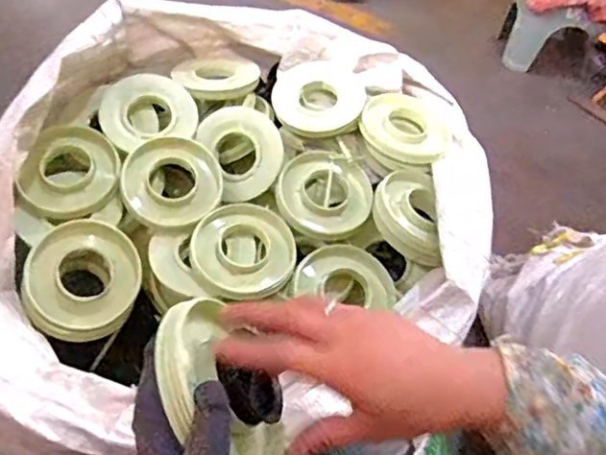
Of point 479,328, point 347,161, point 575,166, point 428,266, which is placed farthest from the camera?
point 575,166

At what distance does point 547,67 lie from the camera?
7.252ft

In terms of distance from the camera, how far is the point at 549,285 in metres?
0.96

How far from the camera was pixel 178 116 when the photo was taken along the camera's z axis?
2.672 feet

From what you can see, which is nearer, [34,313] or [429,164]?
[34,313]

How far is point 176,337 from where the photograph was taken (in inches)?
14.69

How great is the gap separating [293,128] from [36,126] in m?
0.34

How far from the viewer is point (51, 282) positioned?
67.5 centimetres

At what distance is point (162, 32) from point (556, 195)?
191.9 cm

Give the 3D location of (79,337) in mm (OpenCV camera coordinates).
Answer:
(-268, 132, 696)

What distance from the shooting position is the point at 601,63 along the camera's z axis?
2.05 meters

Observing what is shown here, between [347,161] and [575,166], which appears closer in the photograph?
[347,161]

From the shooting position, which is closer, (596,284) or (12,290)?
(12,290)

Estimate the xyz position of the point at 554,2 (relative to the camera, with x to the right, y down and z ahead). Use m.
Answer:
(0.886, -0.794, 2.076)

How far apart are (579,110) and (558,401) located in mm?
1958

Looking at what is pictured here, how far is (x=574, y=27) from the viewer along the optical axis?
6.661 feet

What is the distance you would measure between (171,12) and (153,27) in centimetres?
3.9

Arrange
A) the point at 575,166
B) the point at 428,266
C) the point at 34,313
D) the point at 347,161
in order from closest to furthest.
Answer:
the point at 34,313 → the point at 428,266 → the point at 347,161 → the point at 575,166

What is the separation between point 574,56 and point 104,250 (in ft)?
6.46

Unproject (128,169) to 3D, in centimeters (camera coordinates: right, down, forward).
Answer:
(-22.5, -7.5, 74.3)

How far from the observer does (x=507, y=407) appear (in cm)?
35.2

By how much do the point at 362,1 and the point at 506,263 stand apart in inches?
60.98

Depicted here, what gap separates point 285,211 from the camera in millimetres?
768
